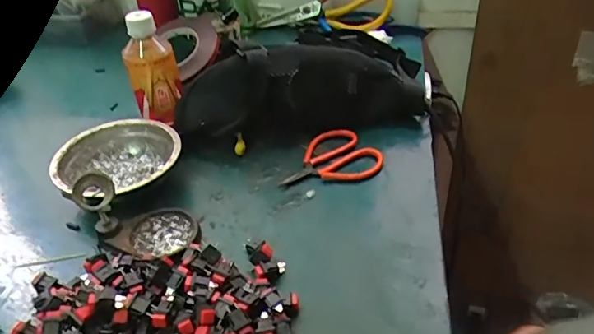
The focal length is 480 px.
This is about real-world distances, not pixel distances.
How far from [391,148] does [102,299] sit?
1.056 ft

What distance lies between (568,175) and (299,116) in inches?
30.95

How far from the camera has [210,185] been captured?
50.4 cm

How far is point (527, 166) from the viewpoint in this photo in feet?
3.476

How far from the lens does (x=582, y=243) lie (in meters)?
1.152

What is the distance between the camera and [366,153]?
515 millimetres

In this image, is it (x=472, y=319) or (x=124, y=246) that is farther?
(x=472, y=319)

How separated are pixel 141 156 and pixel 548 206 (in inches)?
34.55

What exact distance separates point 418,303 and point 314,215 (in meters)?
0.125

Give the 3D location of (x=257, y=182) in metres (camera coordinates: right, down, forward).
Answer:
(-0.042, 0.016, 0.508)

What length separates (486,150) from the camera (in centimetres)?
101.6

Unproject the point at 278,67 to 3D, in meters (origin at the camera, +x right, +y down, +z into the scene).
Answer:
(-0.022, -0.117, 0.572)

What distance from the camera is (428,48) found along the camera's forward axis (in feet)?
2.282

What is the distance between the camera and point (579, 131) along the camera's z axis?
0.899m

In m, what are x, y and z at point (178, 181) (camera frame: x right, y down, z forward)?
(-0.122, 0.015, 0.495)

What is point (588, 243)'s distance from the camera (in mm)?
1140

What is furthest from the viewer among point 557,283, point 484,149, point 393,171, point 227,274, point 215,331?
point 557,283

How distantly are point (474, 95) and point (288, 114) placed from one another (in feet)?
1.256

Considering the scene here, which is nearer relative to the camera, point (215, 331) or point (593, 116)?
point (215, 331)

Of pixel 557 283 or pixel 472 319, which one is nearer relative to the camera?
pixel 472 319

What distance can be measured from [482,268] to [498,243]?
0.063m

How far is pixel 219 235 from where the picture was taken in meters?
0.450

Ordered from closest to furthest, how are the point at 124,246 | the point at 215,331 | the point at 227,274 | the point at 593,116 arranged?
1. the point at 215,331
2. the point at 227,274
3. the point at 124,246
4. the point at 593,116
